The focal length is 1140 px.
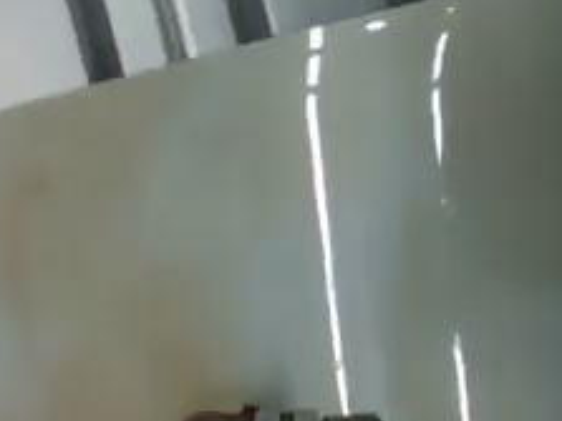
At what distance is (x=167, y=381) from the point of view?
31.2 centimetres

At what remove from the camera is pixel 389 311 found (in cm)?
30.5

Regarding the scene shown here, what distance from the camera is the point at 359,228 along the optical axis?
30.0cm

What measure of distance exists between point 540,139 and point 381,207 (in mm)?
45

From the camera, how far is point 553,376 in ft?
1.011

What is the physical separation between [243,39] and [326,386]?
0.315ft

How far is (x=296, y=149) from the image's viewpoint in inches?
11.62

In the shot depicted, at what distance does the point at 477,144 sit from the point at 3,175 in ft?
0.405

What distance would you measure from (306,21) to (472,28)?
42 mm

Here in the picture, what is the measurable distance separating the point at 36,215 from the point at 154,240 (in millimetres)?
32

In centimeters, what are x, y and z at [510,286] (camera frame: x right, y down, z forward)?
(6.1, 2.0, 30.2)

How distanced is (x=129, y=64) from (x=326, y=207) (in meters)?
0.063

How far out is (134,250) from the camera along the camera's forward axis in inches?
11.92

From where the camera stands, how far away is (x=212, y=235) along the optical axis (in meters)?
0.301

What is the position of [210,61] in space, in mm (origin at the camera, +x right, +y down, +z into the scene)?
(-18, -38, 290)

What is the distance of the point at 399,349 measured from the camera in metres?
0.307

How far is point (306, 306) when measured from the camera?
305mm

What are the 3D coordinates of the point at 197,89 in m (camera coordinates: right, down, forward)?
(-0.021, -0.031, 0.292)
